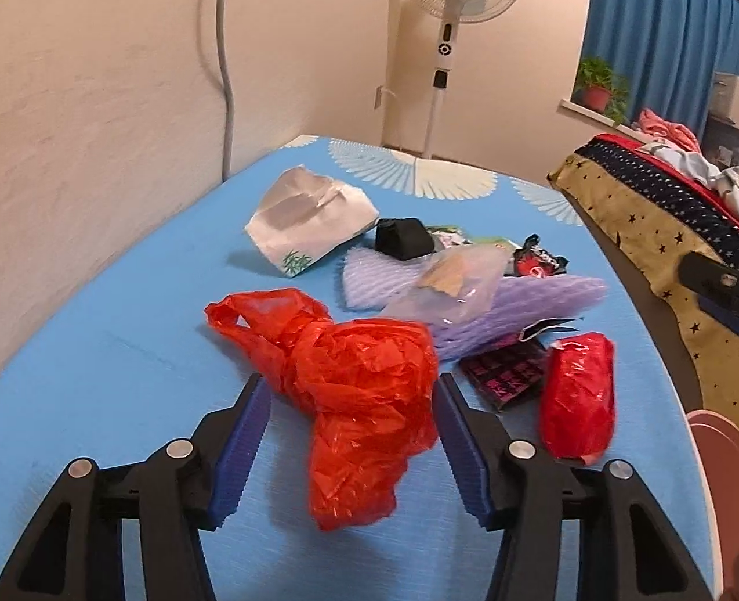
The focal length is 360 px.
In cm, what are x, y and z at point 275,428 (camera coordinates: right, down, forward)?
(-4.7, 6.4, 16.8)

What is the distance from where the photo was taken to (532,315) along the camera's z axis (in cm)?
19.7

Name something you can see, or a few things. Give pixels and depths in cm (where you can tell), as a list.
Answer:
- smaller red plastic wad [579, 399]: 16.5 cm
- white tissue packet [306, 225]: 25.0 cm
- blue mat [91, 376]: 16.0 cm
- clear bag [451, 283]
- crumpled red plastic bag [352, 393]: 12.4 cm

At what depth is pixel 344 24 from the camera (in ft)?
1.922

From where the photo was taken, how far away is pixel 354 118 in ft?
3.005

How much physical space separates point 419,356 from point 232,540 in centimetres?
11.2

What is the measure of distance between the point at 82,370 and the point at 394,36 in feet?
4.836

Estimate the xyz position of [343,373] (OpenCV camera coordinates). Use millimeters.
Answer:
(-10, 27, 130)

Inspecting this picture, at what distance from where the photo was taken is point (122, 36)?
0.506ft

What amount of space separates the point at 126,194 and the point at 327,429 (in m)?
0.246

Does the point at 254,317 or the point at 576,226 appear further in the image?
the point at 576,226

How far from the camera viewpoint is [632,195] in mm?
634

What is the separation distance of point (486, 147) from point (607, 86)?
0.782 meters

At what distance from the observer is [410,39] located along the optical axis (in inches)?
46.43

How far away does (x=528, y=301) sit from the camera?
0.198m

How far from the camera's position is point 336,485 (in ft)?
0.364

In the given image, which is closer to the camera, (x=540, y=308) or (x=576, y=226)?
(x=540, y=308)

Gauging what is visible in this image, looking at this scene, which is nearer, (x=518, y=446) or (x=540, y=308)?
(x=518, y=446)
